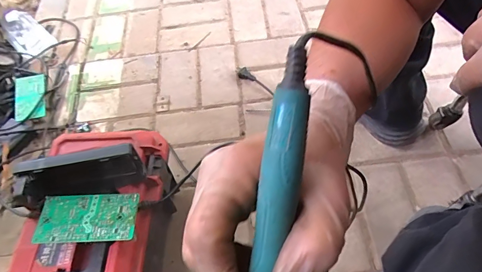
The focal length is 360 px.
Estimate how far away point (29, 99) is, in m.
0.837
